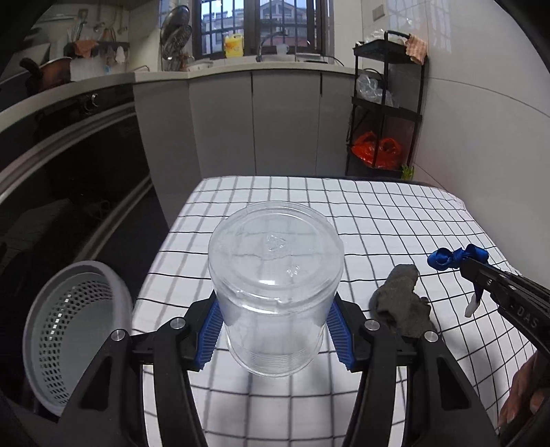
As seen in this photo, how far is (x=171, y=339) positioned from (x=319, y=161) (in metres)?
1.224

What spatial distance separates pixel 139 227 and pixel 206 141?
68.8 cm

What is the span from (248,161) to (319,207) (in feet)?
2.970

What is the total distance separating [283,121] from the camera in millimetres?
1030

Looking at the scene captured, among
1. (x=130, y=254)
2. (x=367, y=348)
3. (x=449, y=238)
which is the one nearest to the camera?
(x=367, y=348)

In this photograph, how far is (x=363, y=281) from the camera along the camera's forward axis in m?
0.258

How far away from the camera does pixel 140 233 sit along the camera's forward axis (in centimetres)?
65.3

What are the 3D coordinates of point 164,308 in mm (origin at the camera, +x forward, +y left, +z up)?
(227, 140, -98)

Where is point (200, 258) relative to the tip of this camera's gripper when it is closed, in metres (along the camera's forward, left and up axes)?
(0.166, 0.110, -0.006)

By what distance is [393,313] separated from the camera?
0.596ft

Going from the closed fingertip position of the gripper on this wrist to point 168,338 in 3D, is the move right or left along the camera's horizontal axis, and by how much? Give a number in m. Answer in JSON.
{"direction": "left", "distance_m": 0.040}

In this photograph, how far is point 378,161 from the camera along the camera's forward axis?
780 millimetres

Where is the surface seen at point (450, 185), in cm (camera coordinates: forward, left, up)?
(53.6, -61.2, 15.7)

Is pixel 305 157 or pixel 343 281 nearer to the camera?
pixel 343 281

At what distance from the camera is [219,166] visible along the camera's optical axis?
1209mm

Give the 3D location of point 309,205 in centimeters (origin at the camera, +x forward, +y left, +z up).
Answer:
(39.9, -6.6, 4.8)

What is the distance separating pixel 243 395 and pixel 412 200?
49.6 cm

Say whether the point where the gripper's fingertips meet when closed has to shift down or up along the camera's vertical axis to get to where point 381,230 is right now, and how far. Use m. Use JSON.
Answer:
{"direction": "up", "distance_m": 0.034}

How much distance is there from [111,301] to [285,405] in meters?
0.351

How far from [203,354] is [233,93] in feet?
3.851

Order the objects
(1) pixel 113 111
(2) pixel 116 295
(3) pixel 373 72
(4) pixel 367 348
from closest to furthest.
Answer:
(4) pixel 367 348 < (2) pixel 116 295 < (1) pixel 113 111 < (3) pixel 373 72

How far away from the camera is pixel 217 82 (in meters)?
0.885

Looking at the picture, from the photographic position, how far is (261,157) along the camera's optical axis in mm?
1170

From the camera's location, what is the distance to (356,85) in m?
0.808

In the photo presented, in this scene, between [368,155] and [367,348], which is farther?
[368,155]

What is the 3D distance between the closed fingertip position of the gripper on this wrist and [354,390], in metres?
0.145
